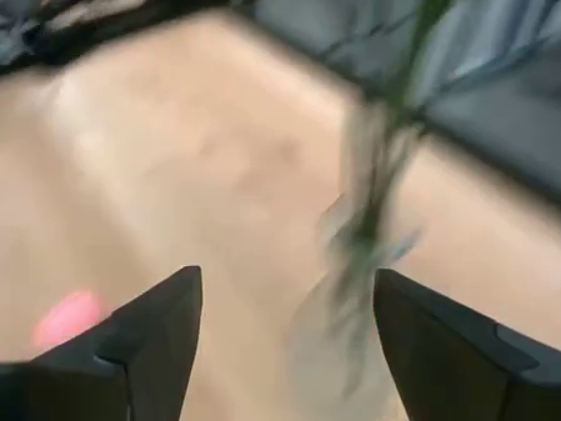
Input: Depth estimate for the spot at pixel x=231, y=372, please.
Output: 0.260 metres
Input: Depth estimate for the spot at pixel x=25, y=39, please.
Output: 0.548 metres
Input: Depth estimate for the spot at pixel x=280, y=326, please.
Output: 0.282 metres
Input: Depth estimate for the spot at pixel x=109, y=191, please.
Output: 0.376 metres
Input: Depth estimate for the spot at pixel x=389, y=335, please.
Output: 0.096 metres
Input: Depth estimate for the spot at pixel x=218, y=145, please.
Output: 0.420 metres
Input: How far into the scene is the spot at pixel x=233, y=176, counting from the camera?
Output: 0.388 metres
